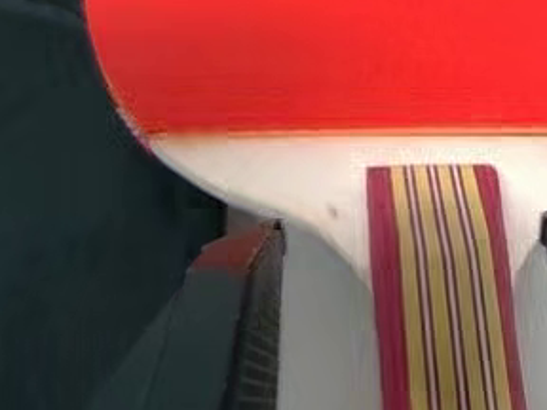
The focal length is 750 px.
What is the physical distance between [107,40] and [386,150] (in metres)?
0.061

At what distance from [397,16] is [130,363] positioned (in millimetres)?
101

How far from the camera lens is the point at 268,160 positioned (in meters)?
0.142

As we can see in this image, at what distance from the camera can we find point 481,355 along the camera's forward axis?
4.50 inches

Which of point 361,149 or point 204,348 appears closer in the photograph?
point 204,348

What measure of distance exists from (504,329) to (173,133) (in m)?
0.072

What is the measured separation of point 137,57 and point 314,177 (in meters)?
0.043

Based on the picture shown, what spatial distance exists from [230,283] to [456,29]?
0.091 m

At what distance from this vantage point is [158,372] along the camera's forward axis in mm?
69

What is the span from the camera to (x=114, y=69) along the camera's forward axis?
0.150 meters

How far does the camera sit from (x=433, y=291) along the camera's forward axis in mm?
122

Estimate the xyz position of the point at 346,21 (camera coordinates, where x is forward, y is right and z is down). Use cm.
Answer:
(14.8, 1.5, -3.7)

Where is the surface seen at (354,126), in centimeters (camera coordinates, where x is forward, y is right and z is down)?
(14.1, 1.5, -1.5)

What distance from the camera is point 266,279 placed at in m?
0.089

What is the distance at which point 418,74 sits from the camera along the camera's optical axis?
0.144 meters

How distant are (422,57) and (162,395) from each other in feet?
0.324

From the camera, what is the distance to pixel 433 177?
0.437ft

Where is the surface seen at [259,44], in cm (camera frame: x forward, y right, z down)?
(14.7, -0.3, -3.2)

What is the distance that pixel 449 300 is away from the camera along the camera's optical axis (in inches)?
4.78
